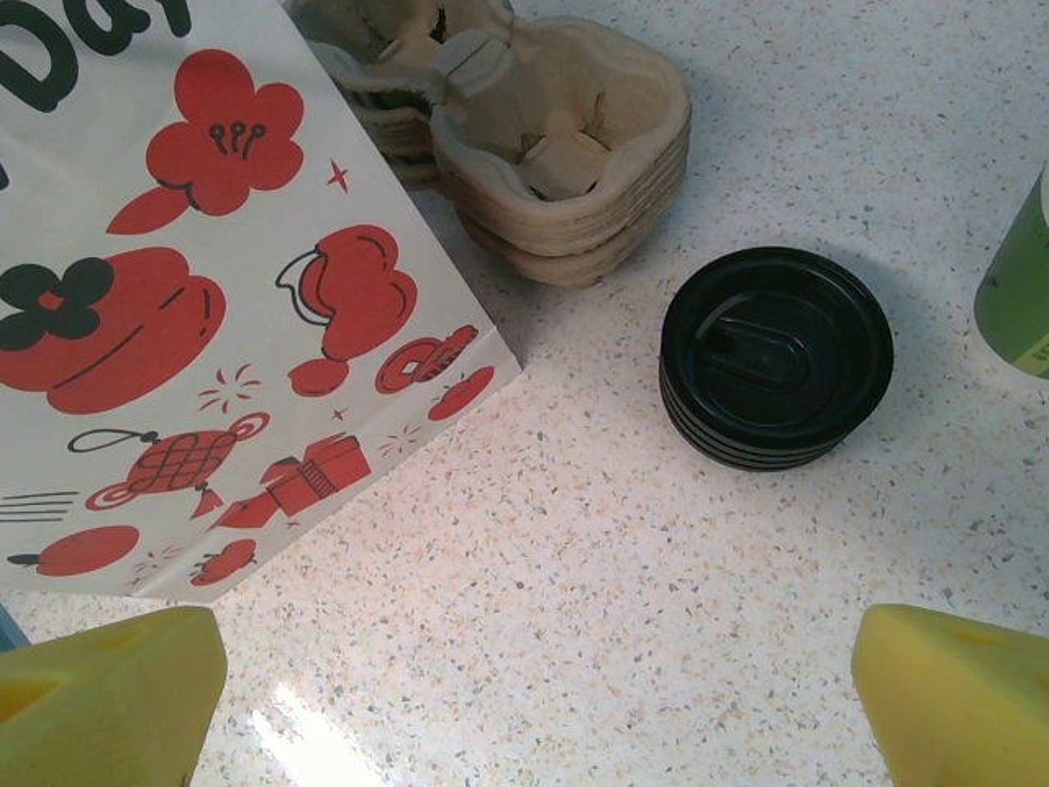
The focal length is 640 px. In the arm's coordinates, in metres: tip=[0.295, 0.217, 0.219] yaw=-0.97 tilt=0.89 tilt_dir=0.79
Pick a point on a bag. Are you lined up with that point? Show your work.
Bag: at (241, 327)
Going straight down, the gripper lands at: (642, 666)
Gap right in the image ≈ -0.106 m
Gap up in the image ≈ 0.095 m
Image right, in the arm's axes = (cos(yaw), sin(yaw)) = (cos(-0.97), sin(-0.97)) = (0.565, -0.825)
Image up, in the arm's axes = (-sin(yaw), cos(yaw)) = (0.825, 0.565)
Move = gap right × image right + gap up × image up = -0.106 × (0.565, -0.825) + 0.095 × (0.825, 0.565) = (0.018, 0.141) m
New position = tip + move = (0.295, 0.217) + (0.018, 0.141) = (0.313, 0.358) m
Length of the move = √(0.018² + 0.141²) = 0.142 m
Lined up (within 0.02 m)? 0.142 ≥ 0.02, so no
